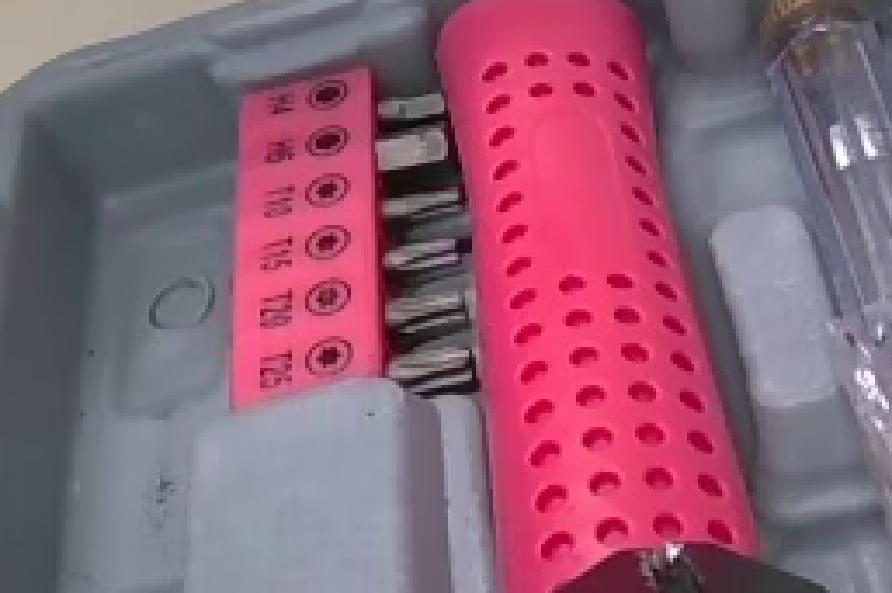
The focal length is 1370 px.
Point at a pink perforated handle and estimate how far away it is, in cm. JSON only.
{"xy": [577, 251], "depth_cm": 13.3}
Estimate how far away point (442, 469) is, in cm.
12.8
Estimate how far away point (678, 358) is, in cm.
12.6
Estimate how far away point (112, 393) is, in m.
0.157
